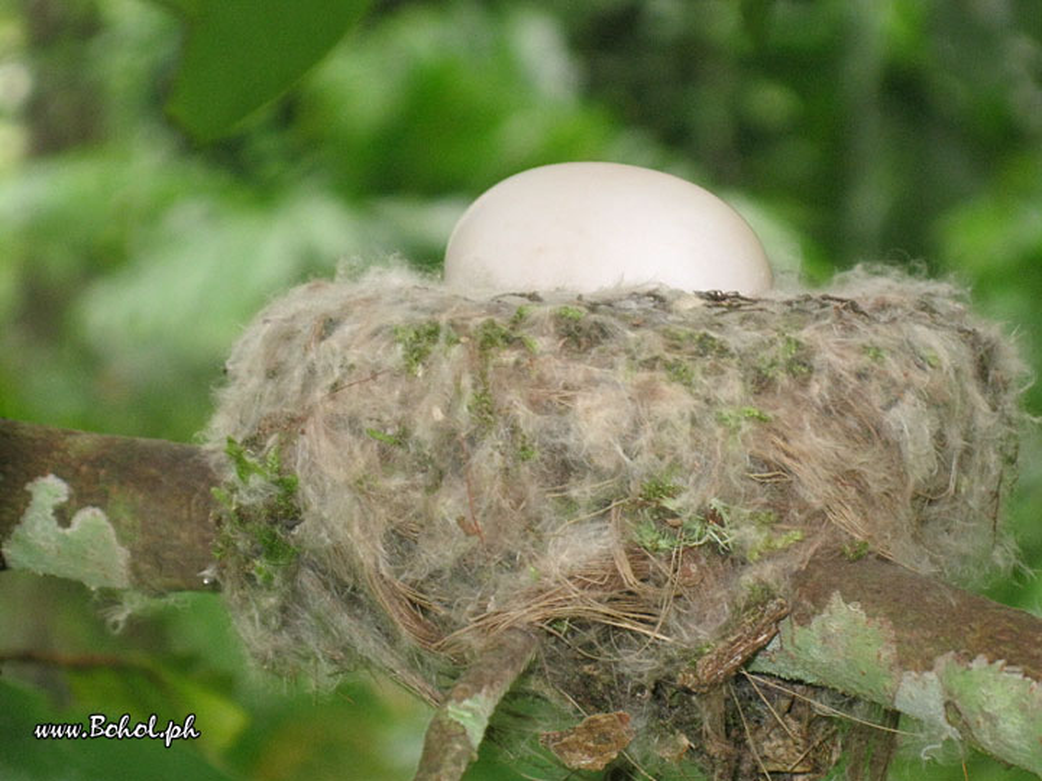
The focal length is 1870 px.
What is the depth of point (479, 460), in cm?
19.1
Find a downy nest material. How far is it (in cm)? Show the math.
Pixel: (591, 466)
Edges: (226, 512), (1019, 420)
Apparent span = √((1019 − 226)² + (512 − 420)²) = 798 px
Physical span ≈ 8.3 cm
Depth = focal length × physical span ÷ apparent span = 1870 × 8.3 ÷ 798 = 19.4 cm
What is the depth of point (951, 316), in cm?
22.3
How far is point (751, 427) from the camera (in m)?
0.192
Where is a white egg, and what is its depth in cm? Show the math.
Pixel: (604, 235)
Edges: (453, 232), (757, 240)
Apparent span = √((757 − 453)² + (240 − 232)²) = 304 px
Physical span ≈ 3.6 cm
Depth = focal length × physical span ÷ apparent span = 1870 × 3.6 ÷ 304 = 22.1 cm
